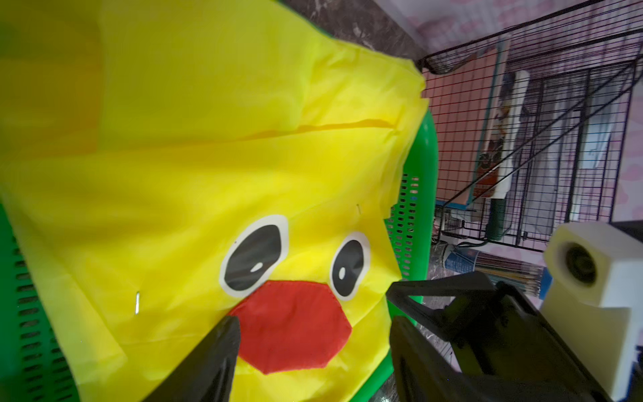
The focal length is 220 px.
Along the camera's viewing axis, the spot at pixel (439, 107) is 0.380 meters out.
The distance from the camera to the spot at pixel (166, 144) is 0.094 meters.
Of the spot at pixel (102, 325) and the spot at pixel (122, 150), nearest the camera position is the spot at pixel (122, 150).
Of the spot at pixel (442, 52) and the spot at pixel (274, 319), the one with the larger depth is the spot at pixel (442, 52).
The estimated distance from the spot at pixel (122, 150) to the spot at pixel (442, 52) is 0.462 meters.
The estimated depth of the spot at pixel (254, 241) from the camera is 0.138 meters.
